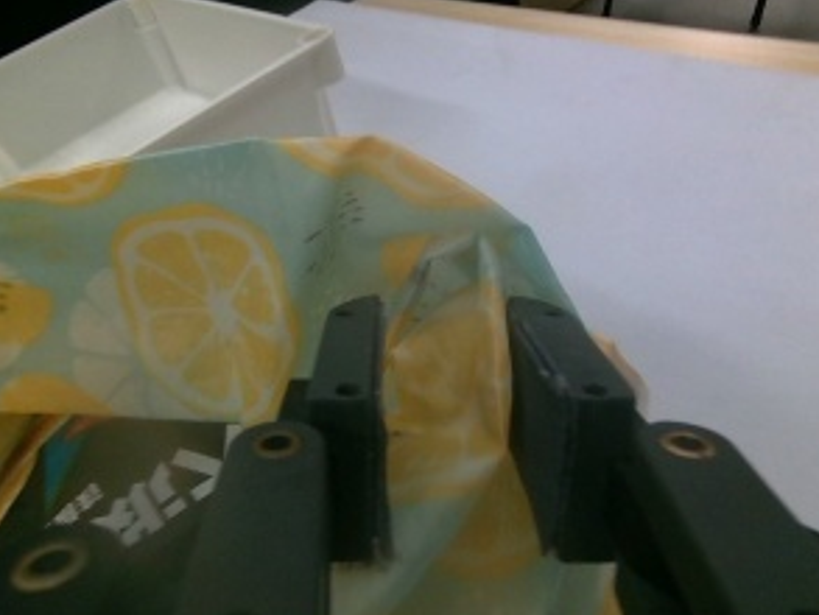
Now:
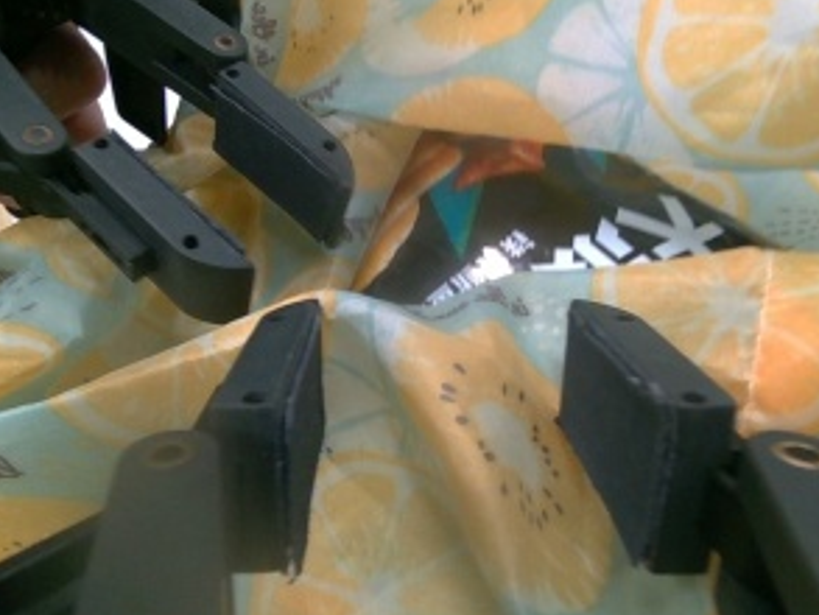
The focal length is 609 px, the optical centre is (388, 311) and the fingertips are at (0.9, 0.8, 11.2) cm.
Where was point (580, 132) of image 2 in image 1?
[117, 407]
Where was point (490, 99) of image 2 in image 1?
[49, 388]
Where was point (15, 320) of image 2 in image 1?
out of view
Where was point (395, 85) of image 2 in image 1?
out of view
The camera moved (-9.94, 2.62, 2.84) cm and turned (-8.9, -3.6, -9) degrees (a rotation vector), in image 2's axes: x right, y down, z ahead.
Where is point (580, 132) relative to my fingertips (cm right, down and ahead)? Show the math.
Match in image 1: (117, 407)
Lens distortion: small
Corrected for the turn = (117, 407) rotated by (8.9, 3.6, 9) degrees = (159, 272)
Parallax in x = 159 − 580 = -421 px
Pixels from centre = 159 − 388 = -229 px
Depth = (focal length × move right − pixels from centre × move ahead) / parallax = (609 × (-9.94) − (-229) × 2.84) / (-421) = (-6053.46 − (-650.36)) / (-421) = -5403.1 / (-421) = 12.8 cm
Right of the camera = (x − centre x) × depth / focal length = (580 − 388) × 12.8 / 609 = 4.0 cm
Down from the camera = (y − centre y) × depth / focal length = (132 − 311) × 12.8 / 609 = -3.8 cm
Offset = (right, down, depth) − fingertips = (4.0, -3.8, 12.8) − (0.9, 0.8, 11.2) = (3.1, -4.6, 1.6) cm
Between the fingers? no
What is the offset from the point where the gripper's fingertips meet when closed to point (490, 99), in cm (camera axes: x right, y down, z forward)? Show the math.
Match in image 1: (49, 388)
Lens distortion: small
Corrected for the turn = (49, 388) rotated by (8.9, 3.6, 9) degrees = (97, 243)
Parallax in x = 97 − 490 = -393 px
Pixels from centre = 97 − 388 = -291 px
Depth = (focal length × move right − pixels from centre × move ahead) / parallax = (609 × (-9.94) − (-291) × 2.84) / (-393) = (-6053.46 − (-826.44)) / (-393) = -5227.02 / (-393) = 13.3 cm
Right of the camera = (x − centre x) × depth / focal length = (490 − 388) × 13.3 / 609 = 2.2 cm
Down from the camera = (y − centre y) × depth / focal length = (99 − 311) × 13.3 / 609 = -4.6 cm
Offset = (right, down, depth) − fingertips = (2.2, -4.6, 13.3) − (0.9, 0.8, 11.2) = (1.3, -5.4, 2.1) cm
Between the fingers? no
